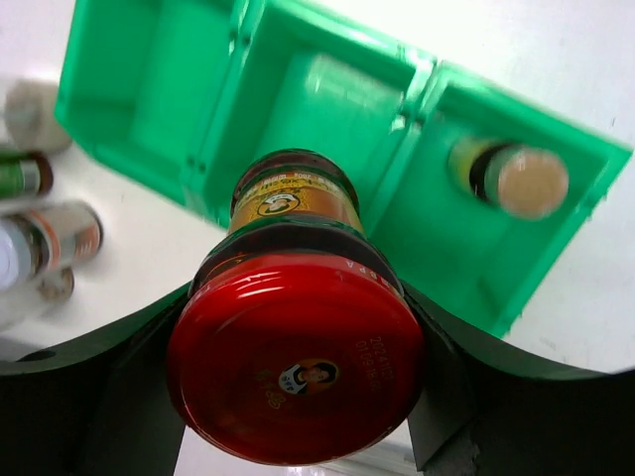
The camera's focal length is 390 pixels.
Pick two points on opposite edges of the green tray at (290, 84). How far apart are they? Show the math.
Actual size ~ 35.7 cm
Edges: (71, 33), (567, 241)
Apparent size = sqrt((567 - 71)**2 + (241 - 33)**2) = 538 px
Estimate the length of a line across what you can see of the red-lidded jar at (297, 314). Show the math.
Actual size ~ 6.1 cm
Edges: (199, 269), (422, 372)
Apparent size = sqrt((422 - 199)**2 + (372 - 269)**2) = 246 px
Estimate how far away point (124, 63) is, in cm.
31.5
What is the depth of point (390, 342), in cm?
8.9
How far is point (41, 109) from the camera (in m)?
0.334
